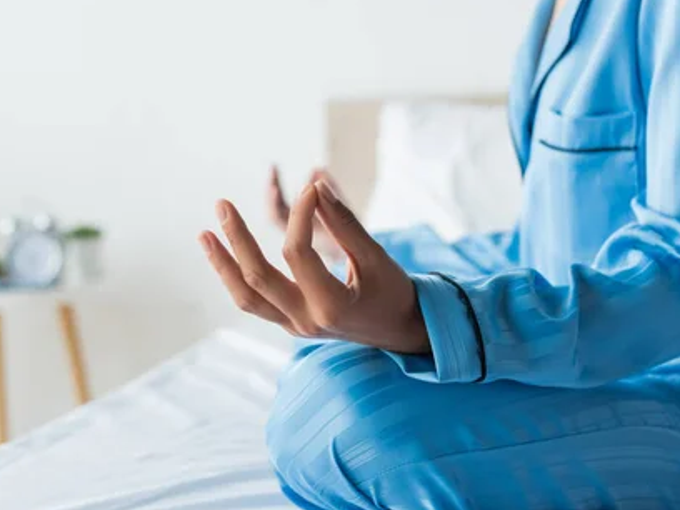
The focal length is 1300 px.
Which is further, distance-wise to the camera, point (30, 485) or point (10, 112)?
point (10, 112)

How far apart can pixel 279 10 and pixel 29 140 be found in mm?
695

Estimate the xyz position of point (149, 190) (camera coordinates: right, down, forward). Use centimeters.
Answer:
(-46, -15, 310)

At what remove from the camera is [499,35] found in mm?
2861

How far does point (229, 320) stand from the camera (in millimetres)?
3114

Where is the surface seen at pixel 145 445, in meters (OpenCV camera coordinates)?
(-0.21, 0.21, 1.42)

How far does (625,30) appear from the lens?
1114 millimetres

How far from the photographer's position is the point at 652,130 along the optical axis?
1036mm

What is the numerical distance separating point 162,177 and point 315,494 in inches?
83.3

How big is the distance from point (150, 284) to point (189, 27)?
62 centimetres

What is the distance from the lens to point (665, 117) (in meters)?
1.02

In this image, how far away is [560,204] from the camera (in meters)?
1.19

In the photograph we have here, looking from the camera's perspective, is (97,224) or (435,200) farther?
(97,224)

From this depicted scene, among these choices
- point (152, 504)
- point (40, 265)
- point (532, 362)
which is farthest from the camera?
point (40, 265)

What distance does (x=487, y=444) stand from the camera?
0.98 metres

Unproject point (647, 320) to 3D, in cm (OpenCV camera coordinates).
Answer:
(22, 5, 94)

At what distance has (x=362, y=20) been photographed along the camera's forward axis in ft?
9.62

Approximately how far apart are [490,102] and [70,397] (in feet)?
4.18

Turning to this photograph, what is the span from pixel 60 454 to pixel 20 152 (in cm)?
189

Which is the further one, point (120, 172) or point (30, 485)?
point (120, 172)

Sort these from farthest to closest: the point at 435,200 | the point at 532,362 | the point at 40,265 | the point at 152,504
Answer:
the point at 40,265 > the point at 435,200 > the point at 152,504 > the point at 532,362

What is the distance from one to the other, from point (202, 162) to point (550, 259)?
75.7 inches

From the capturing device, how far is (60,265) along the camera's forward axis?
294 cm
